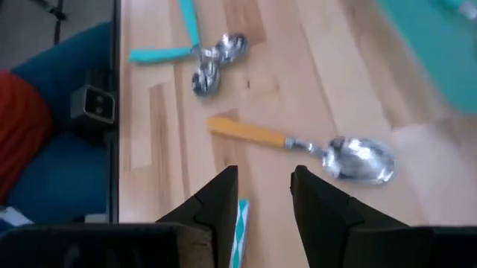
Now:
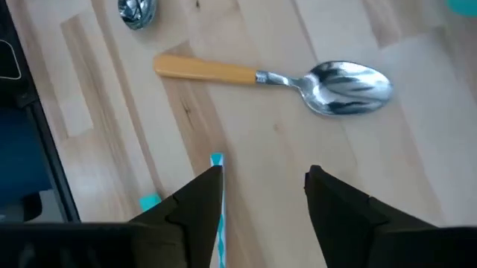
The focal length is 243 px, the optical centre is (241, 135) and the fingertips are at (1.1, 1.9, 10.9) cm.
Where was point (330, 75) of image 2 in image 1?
[345, 148]
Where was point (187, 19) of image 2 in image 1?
[239, 94]
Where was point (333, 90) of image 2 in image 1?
[346, 162]
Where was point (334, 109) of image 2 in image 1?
[346, 178]
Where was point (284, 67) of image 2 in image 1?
[308, 137]
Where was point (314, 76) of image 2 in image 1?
[332, 147]
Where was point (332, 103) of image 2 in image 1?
[344, 174]
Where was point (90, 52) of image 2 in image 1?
[164, 109]
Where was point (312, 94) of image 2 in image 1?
[329, 163]
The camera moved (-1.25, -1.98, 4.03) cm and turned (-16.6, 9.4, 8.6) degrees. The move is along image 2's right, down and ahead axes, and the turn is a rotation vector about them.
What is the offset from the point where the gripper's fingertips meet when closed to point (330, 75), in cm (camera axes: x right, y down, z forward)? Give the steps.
Same point in image 1: (345, 148)
Lens distortion: small
Corrected for the turn = (345, 148) rotated by (16.6, -9.4, -8.6) degrees = (299, 65)
Parallax in x = 299 − 330 = -31 px
Pixels from centre = 299 − 241 = 58 px
Depth = (focal length × move right − pixels from centre × move ahead) ÷ parallax = (243 × (-1.25) − 58 × 4.03) ÷ (-31) = (-303.75 − 233.74) ÷ (-31) = -537.49 ÷ (-31) = 17.3 cm
Right of the camera = (x − centre x) × depth ÷ focal length = (330 − 241) × 17.3 ÷ 243 = 6.3 cm
Down from the camera = (y − centre y) × depth ÷ focal length = (75 − 135) × 17.3 ÷ 243 = -4.3 cm
From the fingertips = (right, down, depth) − fingertips = (6.3, -4.3, 17.3) − (1.1, 1.9, 10.9) = (5.2, -6.2, 6.4) cm
Would the fingertips close on that exact spot? no
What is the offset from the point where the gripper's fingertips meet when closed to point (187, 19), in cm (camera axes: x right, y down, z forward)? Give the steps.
Same point in image 1: (239, 94)
Lens distortion: small
Corrected for the turn = (239, 94) rotated by (16.6, -9.4, -8.6) degrees = (184, 18)
Parallax in x = 184 − 187 = -3 px, too small to triangulate
Depth ≈ 21.3 cm
Right of the camera = (x − centre x) × depth ÷ focal length = (187 − 241) × 21.3 ÷ 243 = -4.7 cm
Down from the camera = (y − centre y) × depth ÷ focal length = (19 − 135) × 21.3 ÷ 243 = -10.2 cm
From the fingertips = (right, down, depth) − fingertips = (-4.7, -10.2, 21.3) − (1.1, 1.9, 10.9) = (-5.8, -12.1, 10.4) cm
Would the fingertips close on that exact spot? no
